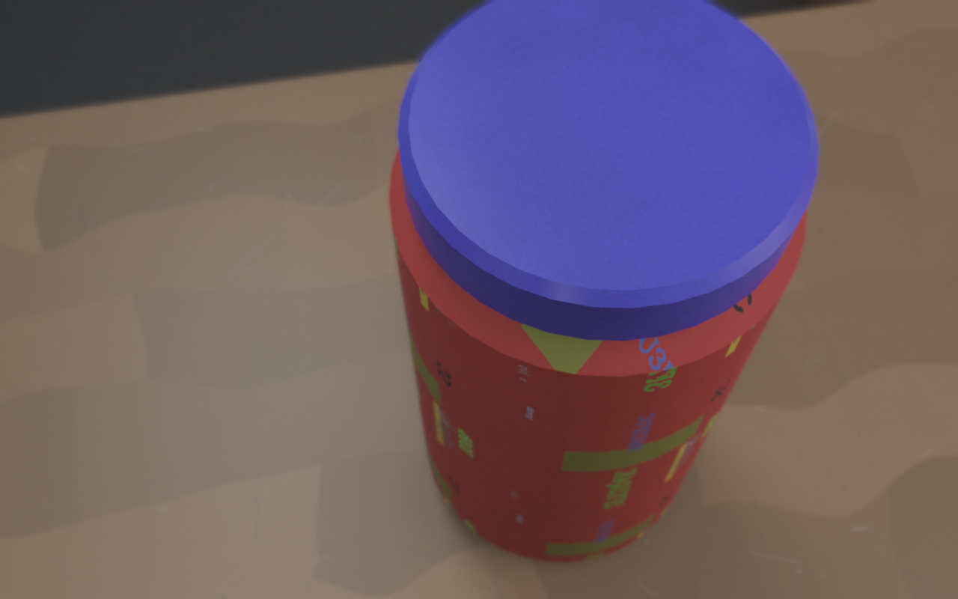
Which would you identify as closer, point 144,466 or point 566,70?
point 566,70

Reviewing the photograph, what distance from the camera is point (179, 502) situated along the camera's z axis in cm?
28.3

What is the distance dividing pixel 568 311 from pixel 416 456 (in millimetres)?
149

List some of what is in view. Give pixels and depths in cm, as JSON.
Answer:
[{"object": "jar", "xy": [590, 254], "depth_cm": 15.0}]

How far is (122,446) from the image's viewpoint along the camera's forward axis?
0.292 metres

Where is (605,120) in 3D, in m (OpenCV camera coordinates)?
(0.021, -0.030, 0.164)

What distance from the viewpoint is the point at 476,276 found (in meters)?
0.155

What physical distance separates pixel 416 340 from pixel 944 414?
0.604ft

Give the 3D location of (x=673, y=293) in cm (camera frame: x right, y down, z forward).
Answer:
(3.0, -0.1, 14.8)

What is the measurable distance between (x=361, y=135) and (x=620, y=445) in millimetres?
195

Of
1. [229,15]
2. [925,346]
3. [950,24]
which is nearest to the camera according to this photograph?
[925,346]

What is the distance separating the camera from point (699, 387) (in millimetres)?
177

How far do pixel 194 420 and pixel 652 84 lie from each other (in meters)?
0.189

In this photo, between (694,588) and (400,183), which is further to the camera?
(694,588)

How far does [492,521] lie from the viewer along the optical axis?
0.251 meters

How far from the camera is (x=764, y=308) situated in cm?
16.7

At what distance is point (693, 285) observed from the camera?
0.148 meters

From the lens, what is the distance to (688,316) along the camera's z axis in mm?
154
